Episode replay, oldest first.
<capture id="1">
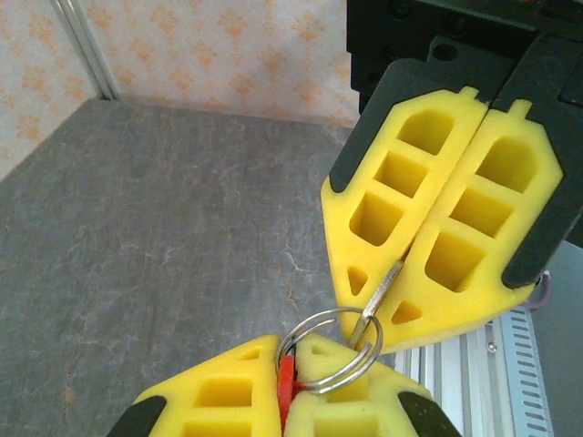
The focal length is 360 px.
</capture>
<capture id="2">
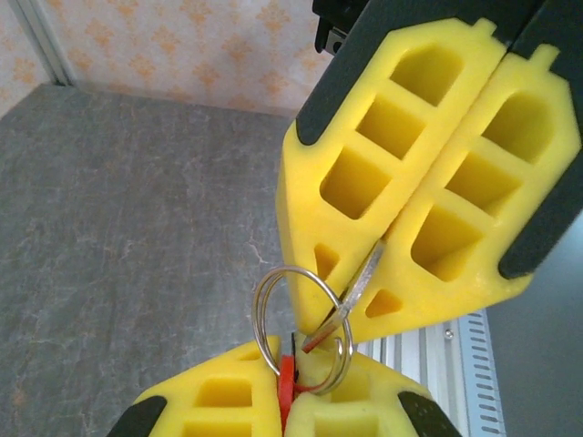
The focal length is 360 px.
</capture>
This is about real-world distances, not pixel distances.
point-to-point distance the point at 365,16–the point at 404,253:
1.7 in
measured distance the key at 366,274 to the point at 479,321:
18.4 in
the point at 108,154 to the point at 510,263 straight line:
26.6 in
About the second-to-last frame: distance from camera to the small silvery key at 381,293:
3.1 in
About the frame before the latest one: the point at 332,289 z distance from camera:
18.8 in
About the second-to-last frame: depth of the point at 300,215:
22.2 in
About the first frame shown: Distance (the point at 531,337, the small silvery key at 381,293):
18.1 in
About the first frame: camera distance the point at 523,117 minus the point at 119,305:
-15.7 in
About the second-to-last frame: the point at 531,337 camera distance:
16.8 in
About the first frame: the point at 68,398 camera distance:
15.8 in
